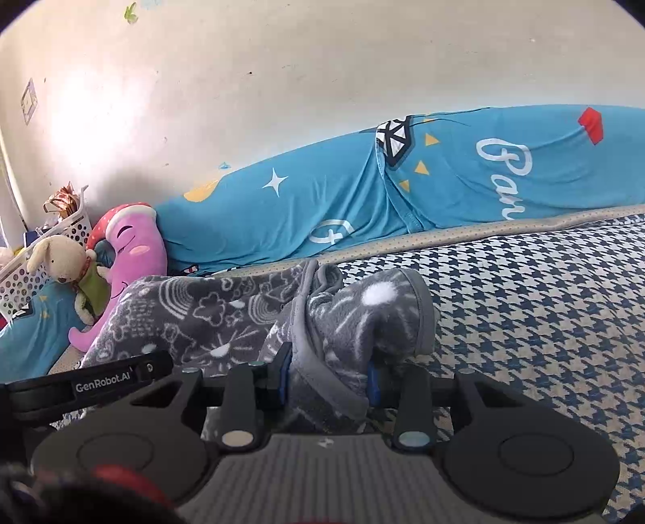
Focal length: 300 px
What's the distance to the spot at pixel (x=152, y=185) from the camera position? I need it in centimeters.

66.3

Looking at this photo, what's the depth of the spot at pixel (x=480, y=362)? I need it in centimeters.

23.6

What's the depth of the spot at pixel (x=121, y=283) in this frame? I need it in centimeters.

46.0

